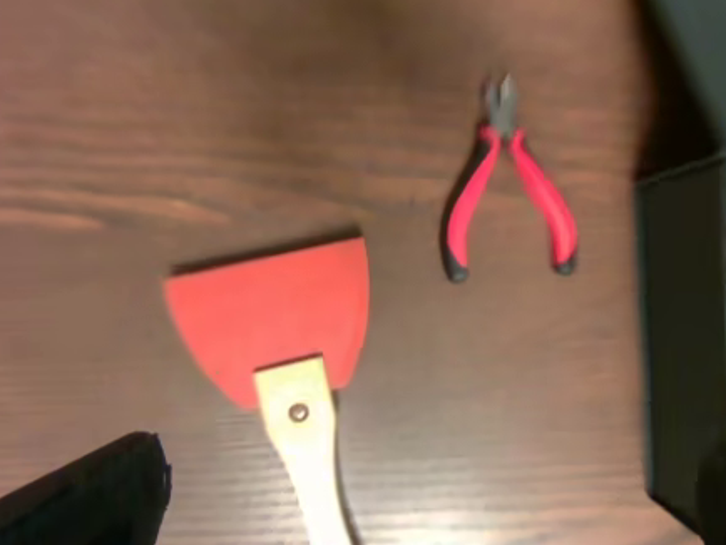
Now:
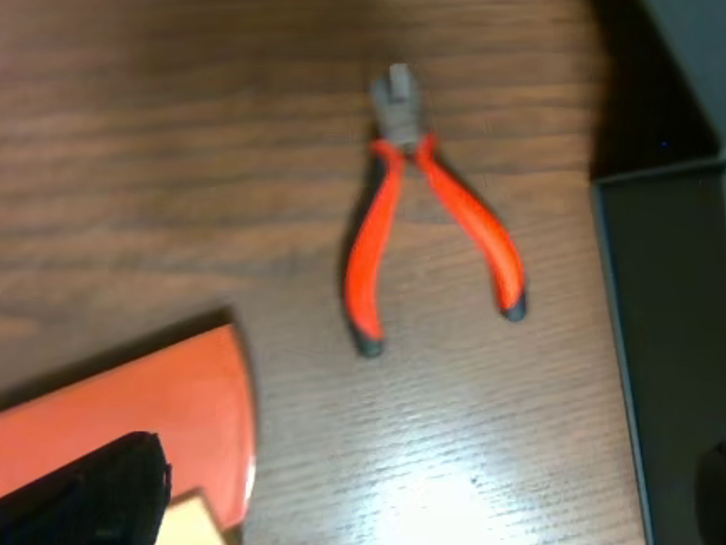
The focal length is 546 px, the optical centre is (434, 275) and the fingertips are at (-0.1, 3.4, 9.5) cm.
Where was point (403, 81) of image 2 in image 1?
[507, 89]
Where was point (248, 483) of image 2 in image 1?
[356, 356]
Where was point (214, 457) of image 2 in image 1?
[336, 331]
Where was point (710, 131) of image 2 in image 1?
[717, 133]
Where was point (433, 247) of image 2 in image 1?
[511, 212]
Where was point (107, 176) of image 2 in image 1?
[295, 126]
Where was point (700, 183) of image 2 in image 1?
[707, 175]
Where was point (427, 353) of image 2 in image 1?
[496, 289]
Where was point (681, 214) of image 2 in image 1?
[695, 198]
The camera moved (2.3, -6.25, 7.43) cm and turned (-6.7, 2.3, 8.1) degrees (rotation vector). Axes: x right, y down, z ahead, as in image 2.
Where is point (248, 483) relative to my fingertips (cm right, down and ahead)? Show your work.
In image 1: (356, 356)
Lens distortion: small
With the camera's turn undone = (356, 356) rotated by (6.7, -2.3, -8.1) degrees = (342, 304)
Disparity in y = 304 - 483 = -179 px
Pixels from centre = 304 - 275 = 29 px
Depth = (focal length * move down - pixels from centre * move ahead) / disparity = (546 * (-6.25) - 29 * 7.43) / (-179) = (-3412.5 - 215.47) / (-179) = -3627.97 / (-179) = 20.3 cm
Right of the camera: about -7.0 cm
Down from the camera: about 7.8 cm
From the fingertips = (right, down, depth) - fingertips = (-7.0, 7.8, 20.3) - (-0.1, 3.4, 9.5) = (-6.9, 4.4, 10.8) cm
Between the fingers? no
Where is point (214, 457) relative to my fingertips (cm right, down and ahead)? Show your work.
In image 1: (336, 331)
Lens distortion: small
With the camera's turn undone = (336, 331) rotated by (6.7, -2.3, -8.1) degrees = (318, 282)
Disparity in y = 282 - 457 = -175 px
Pixels from centre = 282 - 275 = 7 px
Depth = (focal length * move down - pixels from centre * move ahead) / disparity = (546 * (-6.25) - 7 * 7.43) / (-175) = (-3412.5 - 52.01) / (-175) = -3464.51 / (-175) = 19.8 cm
Right of the camera = (x - centre x) * depth / focal length = (214 - 434) * 19.8 / 546 = -8.0 cm
Down from the camera = (y - centre y) * depth / focal length = (457 - 275) * 19.8 / 546 = 6.6 cm
From the fingertips = (right, down, depth) - fingertips = (-8.0, 6.6, 19.8) - (-0.1, 3.4, 9.5) = (-7.9, 3.2, 10.3) cm
Between the fingers? no
